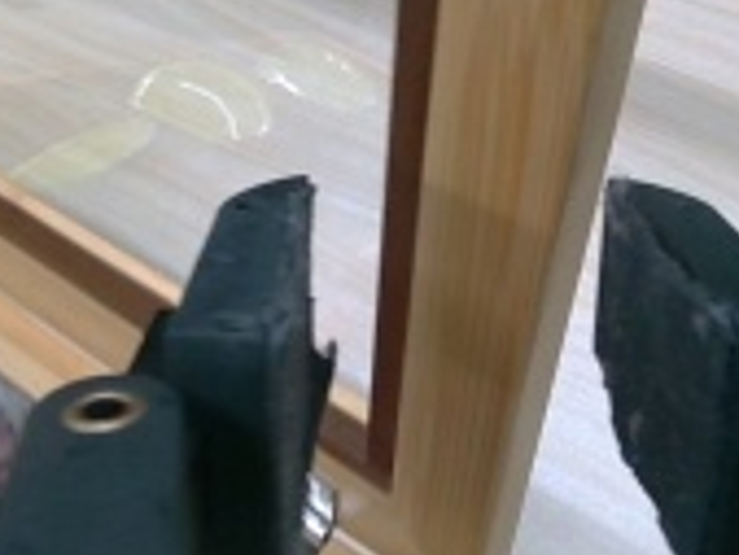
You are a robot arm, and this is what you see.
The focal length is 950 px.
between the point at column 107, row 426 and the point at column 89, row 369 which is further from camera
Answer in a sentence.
Comparing the point at column 89, row 369 and the point at column 107, row 426, the more distant object is the point at column 89, row 369.
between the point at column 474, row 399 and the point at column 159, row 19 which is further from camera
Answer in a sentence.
Comparing the point at column 159, row 19 and the point at column 474, row 399, the more distant object is the point at column 159, row 19.
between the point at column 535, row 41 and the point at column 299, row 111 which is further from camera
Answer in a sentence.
Comparing the point at column 299, row 111 and the point at column 535, row 41, the more distant object is the point at column 299, row 111.
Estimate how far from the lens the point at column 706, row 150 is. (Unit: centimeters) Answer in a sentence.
The estimated depth of the point at column 706, row 150 from the camera is 30.3cm.
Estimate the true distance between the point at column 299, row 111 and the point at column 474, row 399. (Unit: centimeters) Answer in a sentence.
The distance of the point at column 299, row 111 from the point at column 474, row 399 is about 22.2cm.
